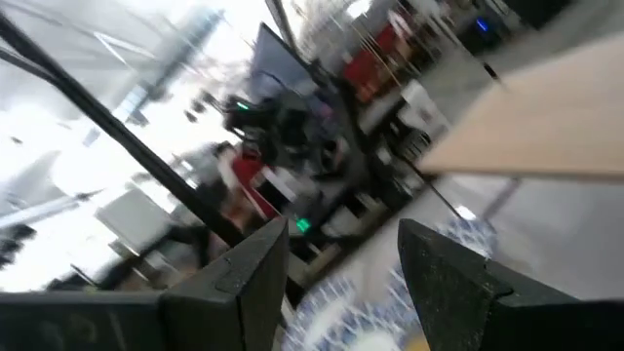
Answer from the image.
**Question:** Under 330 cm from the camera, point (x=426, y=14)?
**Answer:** Nope.

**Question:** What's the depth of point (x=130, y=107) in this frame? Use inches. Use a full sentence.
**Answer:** Point (x=130, y=107) lies at roughly 167.9 in from the camera.

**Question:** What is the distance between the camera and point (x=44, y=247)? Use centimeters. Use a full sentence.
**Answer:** From the lens, point (x=44, y=247) is about 350.8 cm away.

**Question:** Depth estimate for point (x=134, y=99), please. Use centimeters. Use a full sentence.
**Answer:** Measured from the camera, point (x=134, y=99) is 426.6 cm away.

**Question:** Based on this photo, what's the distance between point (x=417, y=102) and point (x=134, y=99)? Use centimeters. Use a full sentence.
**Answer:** The distance from point (x=417, y=102) to point (x=134, y=99) is 369.7 cm.

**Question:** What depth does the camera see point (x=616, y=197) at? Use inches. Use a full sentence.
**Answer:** Point (x=616, y=197) lies at roughly 14.3 in from the camera.

